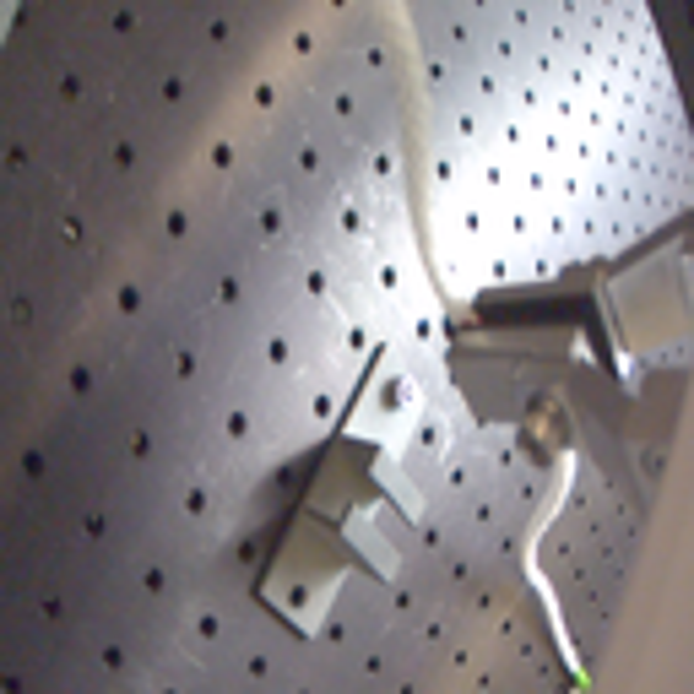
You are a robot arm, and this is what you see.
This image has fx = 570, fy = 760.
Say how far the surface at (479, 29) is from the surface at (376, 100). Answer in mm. About 79 millimetres
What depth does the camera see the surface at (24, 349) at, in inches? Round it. About 6 inches
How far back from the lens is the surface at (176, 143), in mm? About 180 millimetres
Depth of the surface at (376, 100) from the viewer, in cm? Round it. About 23 centimetres
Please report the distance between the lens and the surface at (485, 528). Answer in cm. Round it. About 27 centimetres
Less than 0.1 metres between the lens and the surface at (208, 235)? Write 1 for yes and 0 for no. 0
